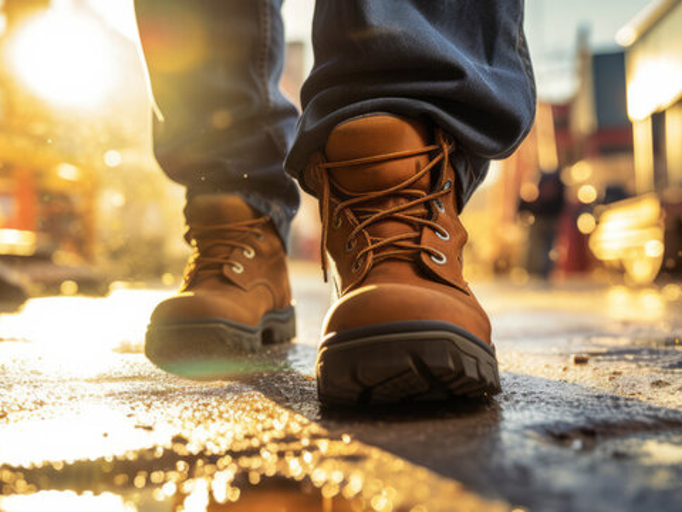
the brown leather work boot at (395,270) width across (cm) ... 9.6
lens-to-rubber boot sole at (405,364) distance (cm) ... 48.4
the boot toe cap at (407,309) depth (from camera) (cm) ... 50.8
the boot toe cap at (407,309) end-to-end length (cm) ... 9.5
